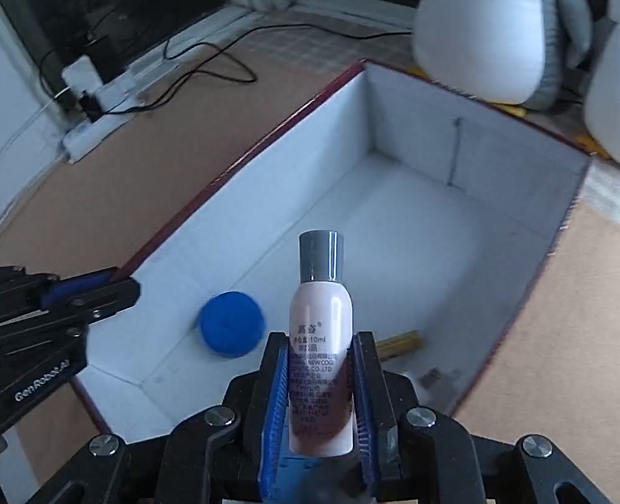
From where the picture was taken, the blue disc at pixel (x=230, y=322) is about 11 in away.
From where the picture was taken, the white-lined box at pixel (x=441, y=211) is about 12 in away.
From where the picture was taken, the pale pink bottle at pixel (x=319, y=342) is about 4 in away.
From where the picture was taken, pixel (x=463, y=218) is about 12 in away.
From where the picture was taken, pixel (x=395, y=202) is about 12 in away.
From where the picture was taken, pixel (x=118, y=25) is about 18 in away.
